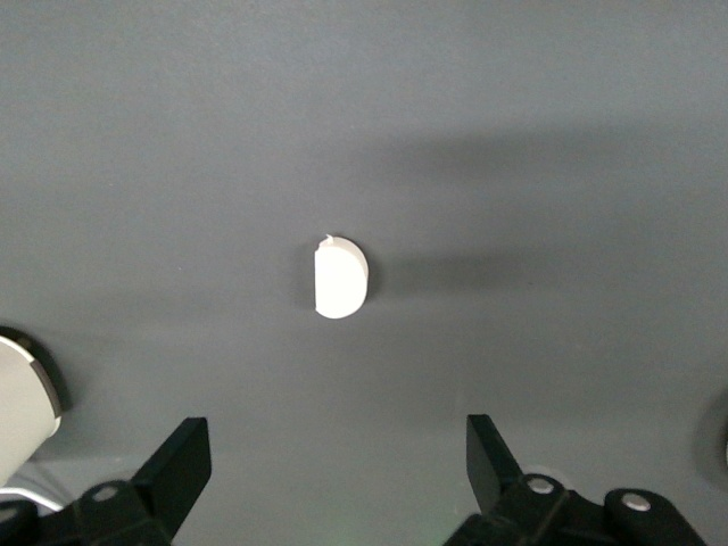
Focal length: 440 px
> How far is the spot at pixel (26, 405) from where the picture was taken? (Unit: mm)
Approx. 401 mm
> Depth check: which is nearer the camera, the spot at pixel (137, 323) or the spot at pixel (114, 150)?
The spot at pixel (114, 150)
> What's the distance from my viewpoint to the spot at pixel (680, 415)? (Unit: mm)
Approx. 444 mm
